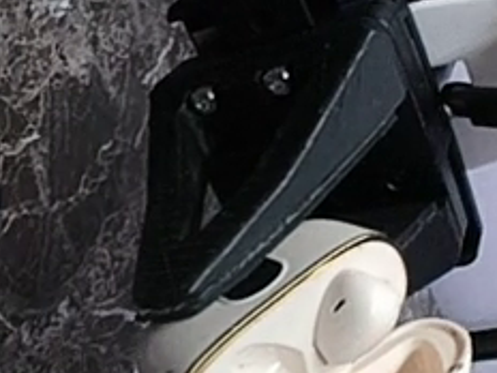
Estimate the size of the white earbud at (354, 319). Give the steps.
True size ≈ 1.7 cm
Edge pixels: (333, 363), (376, 276)
Size in the image = √((376 - 333)² + (363 - 276)²) = 97 px
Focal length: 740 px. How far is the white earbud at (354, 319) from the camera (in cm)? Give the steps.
Distance from the camera = focal length × true size / size in the image = 740 × 1.7 / 97 = 13.0 cm
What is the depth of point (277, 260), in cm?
13.4
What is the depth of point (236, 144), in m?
0.181
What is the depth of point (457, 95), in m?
0.182
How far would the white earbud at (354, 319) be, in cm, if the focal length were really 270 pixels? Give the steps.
Distance from the camera = focal length × true size / size in the image = 270 × 1.7 / 97 = 4.7 cm
